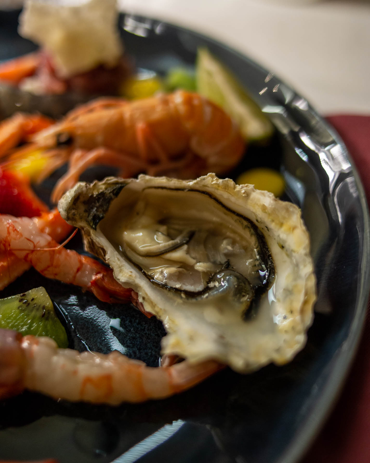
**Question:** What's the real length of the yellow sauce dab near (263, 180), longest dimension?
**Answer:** It comes to about 2.0 centimetres.

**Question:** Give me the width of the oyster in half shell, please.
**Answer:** Roughly 6.4 centimetres.

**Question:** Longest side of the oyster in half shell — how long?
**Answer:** 9.4 centimetres.

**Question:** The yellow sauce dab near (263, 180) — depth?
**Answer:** Looks like 23.4 centimetres.

